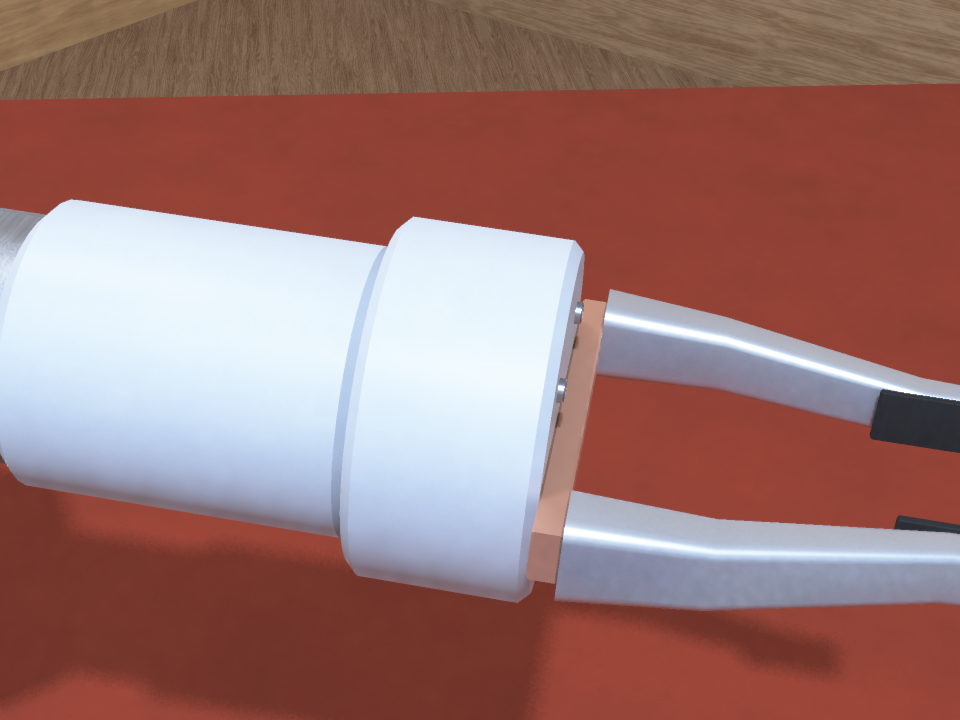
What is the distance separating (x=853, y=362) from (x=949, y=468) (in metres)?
0.330

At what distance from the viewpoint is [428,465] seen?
301 mm

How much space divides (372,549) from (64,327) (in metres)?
0.076

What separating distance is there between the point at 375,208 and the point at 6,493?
29.6cm

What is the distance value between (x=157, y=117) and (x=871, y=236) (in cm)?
42.8

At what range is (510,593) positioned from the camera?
12.64 inches

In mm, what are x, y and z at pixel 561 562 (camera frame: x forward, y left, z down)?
(291, -15, 37)

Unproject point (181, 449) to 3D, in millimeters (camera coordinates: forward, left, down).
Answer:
(316, 60, 18)

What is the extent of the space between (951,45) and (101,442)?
243.8 centimetres

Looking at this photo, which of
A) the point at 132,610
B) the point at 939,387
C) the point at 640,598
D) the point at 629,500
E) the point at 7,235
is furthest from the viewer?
the point at 629,500

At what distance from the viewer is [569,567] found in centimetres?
29.2

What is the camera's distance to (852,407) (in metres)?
0.357

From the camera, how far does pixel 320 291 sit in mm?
316

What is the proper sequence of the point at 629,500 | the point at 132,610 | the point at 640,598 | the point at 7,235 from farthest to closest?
the point at 629,500 > the point at 132,610 > the point at 7,235 > the point at 640,598

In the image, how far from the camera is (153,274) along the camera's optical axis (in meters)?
0.318

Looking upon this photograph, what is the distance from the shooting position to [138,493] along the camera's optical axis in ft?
1.080

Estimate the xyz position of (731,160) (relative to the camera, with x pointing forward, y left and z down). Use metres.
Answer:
(0.924, -0.147, -0.117)

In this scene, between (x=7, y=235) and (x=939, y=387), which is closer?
(x=7, y=235)

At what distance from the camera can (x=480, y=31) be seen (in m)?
3.008

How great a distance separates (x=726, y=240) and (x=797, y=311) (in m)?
0.078

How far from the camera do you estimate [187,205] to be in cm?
85.5

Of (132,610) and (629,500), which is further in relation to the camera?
(629,500)

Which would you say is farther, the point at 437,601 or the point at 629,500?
the point at 629,500
